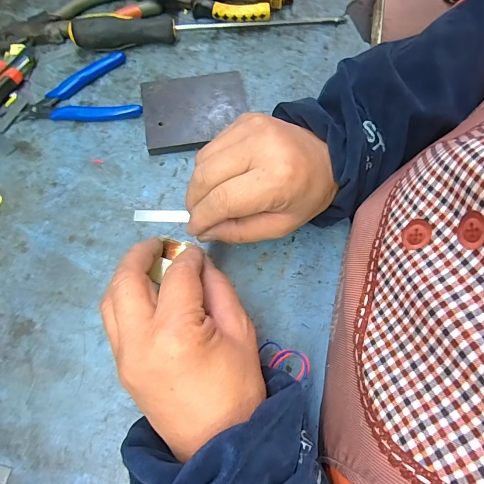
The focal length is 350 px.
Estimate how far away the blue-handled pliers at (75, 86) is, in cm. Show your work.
Edges: (22, 118), (125, 55)
Actual span across the view ≈ 12.5 cm
Span in pixels = √((125 − 22)² + (118 − 55)²) = 121 px
Depth = focal length × actual span ÷ span in pixels = 350 × 12.5 ÷ 121 = 36.2 cm
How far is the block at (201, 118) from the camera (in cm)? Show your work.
Edges: (143, 119), (247, 106)
Actual span across the view ≈ 10.9 cm
Span in pixels = √((247 − 143)² + (119 − 106)²) = 105 px
Depth = focal length × actual span ÷ span in pixels = 350 × 10.9 ÷ 105 = 36.3 cm
